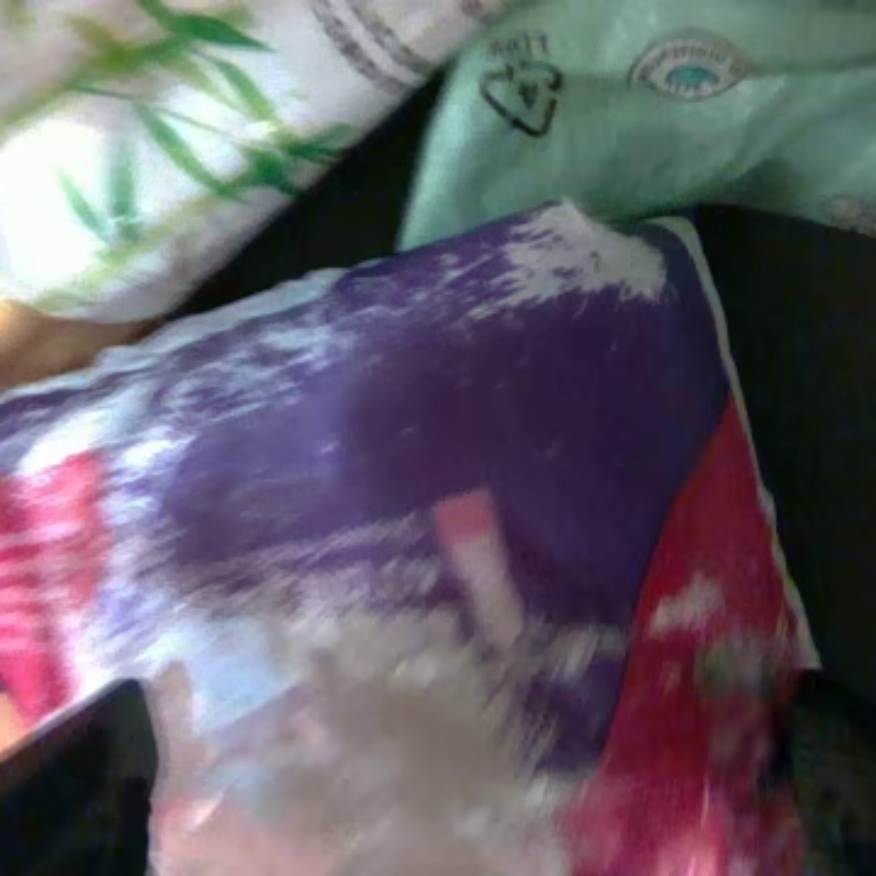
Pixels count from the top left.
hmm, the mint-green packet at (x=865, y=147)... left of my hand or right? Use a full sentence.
Compared with the jaws, the mint-green packet at (x=865, y=147) is off to the right.
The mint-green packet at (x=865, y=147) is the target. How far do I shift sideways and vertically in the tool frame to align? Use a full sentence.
The gripper should go 5.2 cm to the right and 6.1 cm up.
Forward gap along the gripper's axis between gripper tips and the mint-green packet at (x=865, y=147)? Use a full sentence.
The remaining forward travel before the fingers are even with the mint-green packet at (x=865, y=147) is 4.0 cm.
